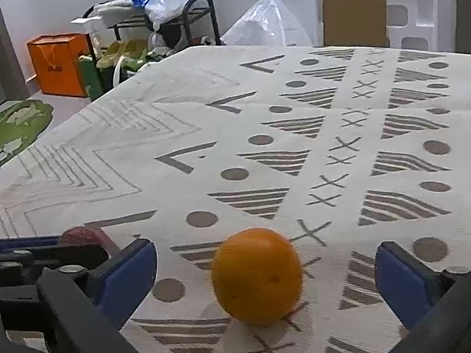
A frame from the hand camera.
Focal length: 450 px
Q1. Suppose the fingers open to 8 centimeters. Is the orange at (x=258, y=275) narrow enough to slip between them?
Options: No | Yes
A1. Yes

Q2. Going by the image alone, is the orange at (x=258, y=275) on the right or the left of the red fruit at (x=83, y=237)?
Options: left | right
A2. right

